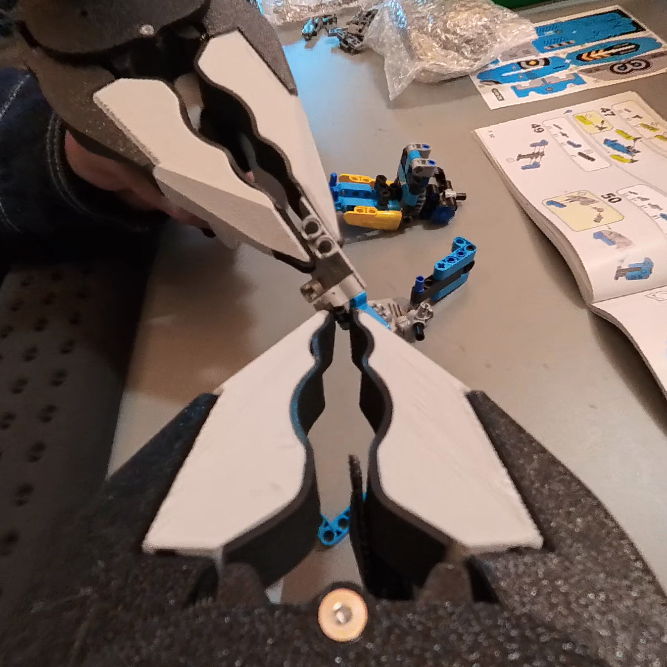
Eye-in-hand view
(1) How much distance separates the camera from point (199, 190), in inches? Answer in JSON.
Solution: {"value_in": 5.9}
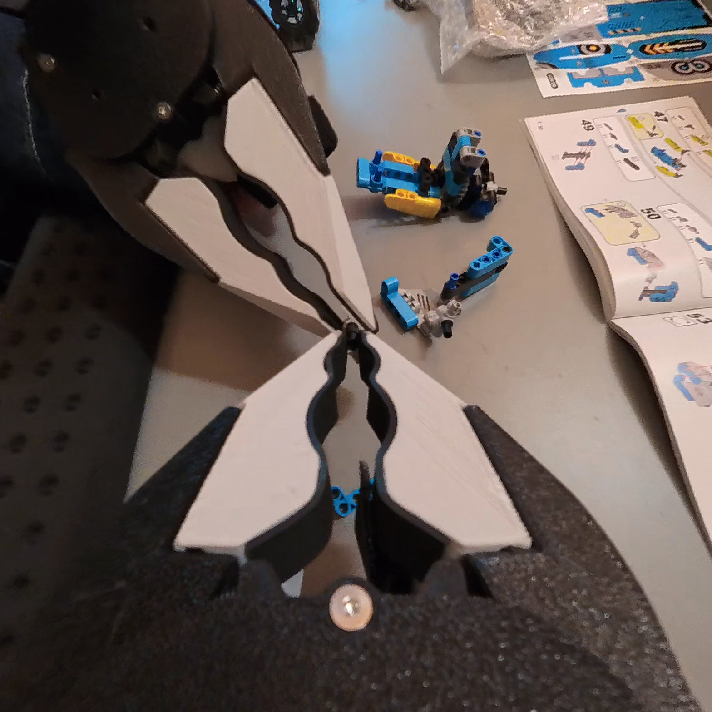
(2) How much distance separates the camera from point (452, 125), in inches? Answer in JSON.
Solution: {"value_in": 11.9}
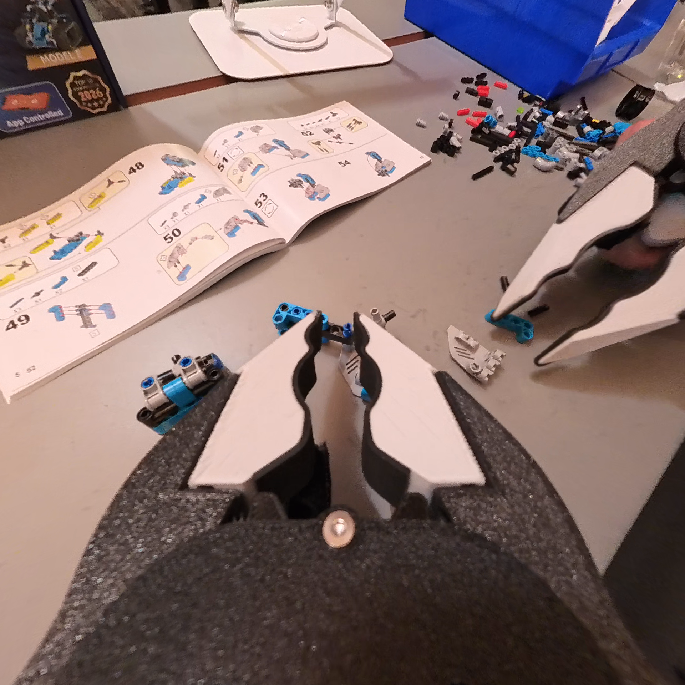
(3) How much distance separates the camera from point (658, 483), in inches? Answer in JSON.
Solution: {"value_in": 6.7}
